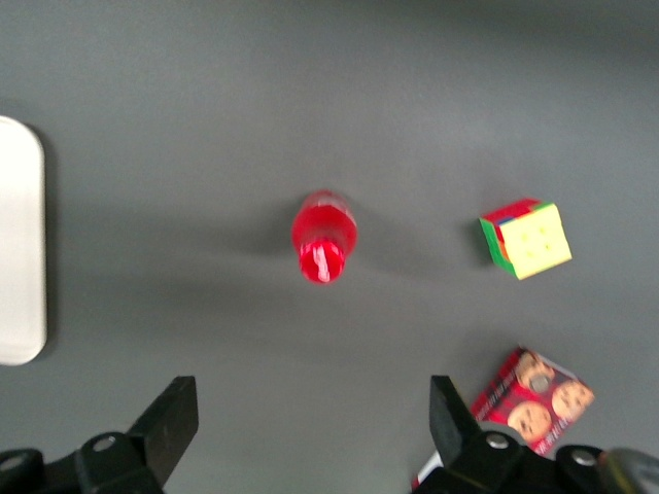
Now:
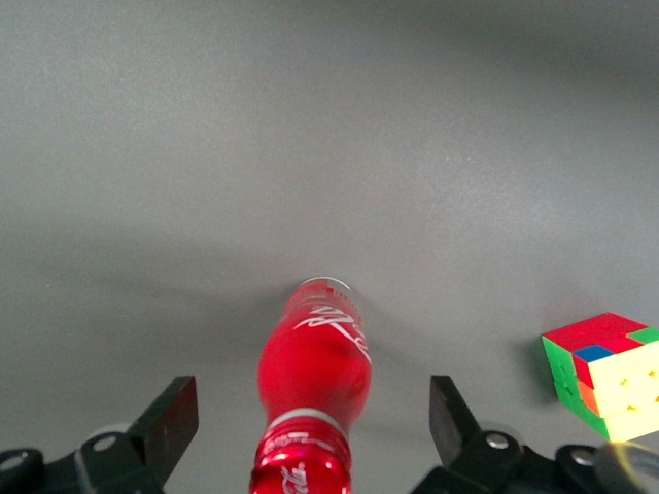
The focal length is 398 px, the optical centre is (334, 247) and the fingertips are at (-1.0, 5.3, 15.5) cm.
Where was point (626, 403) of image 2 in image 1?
[526, 251]
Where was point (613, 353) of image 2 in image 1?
[516, 219]
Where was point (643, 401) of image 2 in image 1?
[536, 249]
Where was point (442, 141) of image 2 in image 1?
[400, 84]
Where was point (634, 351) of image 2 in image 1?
[529, 216]
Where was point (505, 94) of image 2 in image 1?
[442, 44]
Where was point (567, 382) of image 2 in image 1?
[495, 246]
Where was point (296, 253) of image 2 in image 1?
[304, 173]
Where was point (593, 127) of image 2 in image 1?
[508, 64]
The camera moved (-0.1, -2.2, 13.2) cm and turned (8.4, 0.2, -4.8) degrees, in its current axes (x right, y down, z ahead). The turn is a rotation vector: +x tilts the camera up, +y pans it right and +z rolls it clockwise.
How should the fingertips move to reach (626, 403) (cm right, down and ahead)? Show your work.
Match in image 1: (526, 251)
Lens distortion: small
Corrected for the turn = (526, 251) rotated by (-8.4, -0.2, 4.8) degrees = (524, 326)
Shift in x = 524 - 626 = -102 px
Pixels from centre = 524 - 334 = 190 px
Depth = (focal length * move right - pixels from centre * move ahead) / shift = (398 * (-0.1) - 190 * 13.2) / (-102) = (-39.8 - 2508) / (-102) = -2547.8 / (-102) = 25.0 cm
Right of the camera: about 18.6 cm
Down from the camera: about 10.0 cm
Offset = (right, down, depth) - fingertips = (18.6, 10.0, 25.0) - (-1.0, 5.3, 15.5) = (19.6, 4.7, 9.5) cm
Between the fingers? no
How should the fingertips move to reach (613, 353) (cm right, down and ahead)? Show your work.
Match in image 1: (516, 219)
Lens distortion: small
Corrected for the turn = (516, 219) rotated by (-8.4, -0.2, 4.8) degrees = (514, 293)
Shift in x = 514 - 613 = -99 px
Pixels from centre = 514 - 334 = 180 px
Depth = (focal length * move right - pixels from centre * move ahead) / shift = (398 * (-0.1) - 180 * 13.2) / (-99) = (-39.8 - 2376) / (-99) = -2415.8 / (-99) = 24.4 cm
Right of the camera: about 17.3 cm
Down from the camera: about 6.6 cm
Offset = (right, down, depth) - fingertips = (17.3, 6.6, 24.4) - (-1.0, 5.3, 15.5) = (18.3, 1.3, 8.9) cm
Between the fingers? no
